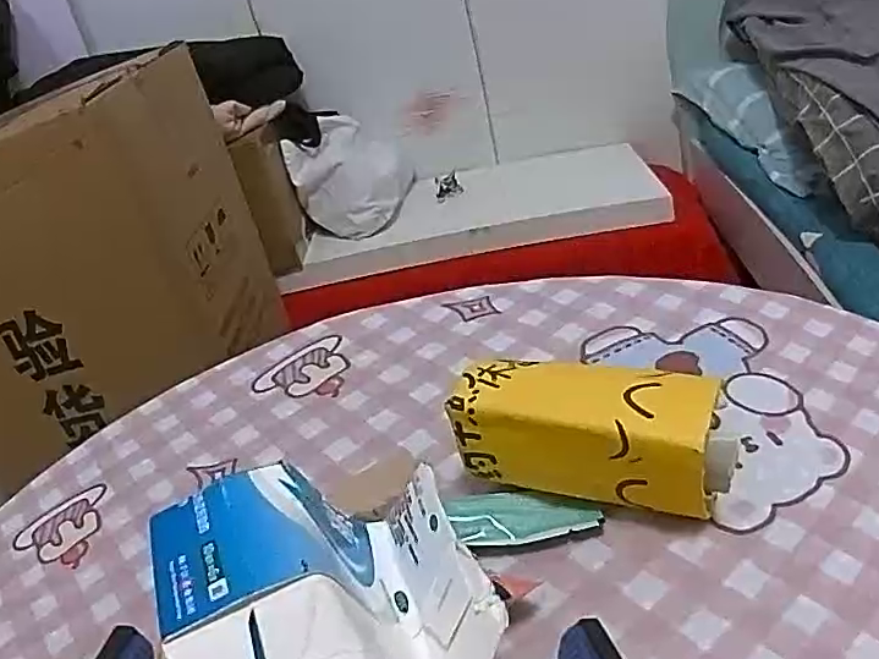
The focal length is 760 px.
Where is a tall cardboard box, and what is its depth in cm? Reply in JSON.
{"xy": [62, 264], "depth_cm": 83.8}
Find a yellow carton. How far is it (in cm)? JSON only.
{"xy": [620, 435], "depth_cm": 22.0}
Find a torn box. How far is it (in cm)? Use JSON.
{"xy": [328, 651], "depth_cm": 16.7}
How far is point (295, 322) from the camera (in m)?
1.283
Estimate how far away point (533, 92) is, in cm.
131.7
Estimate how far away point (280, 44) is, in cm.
121.4
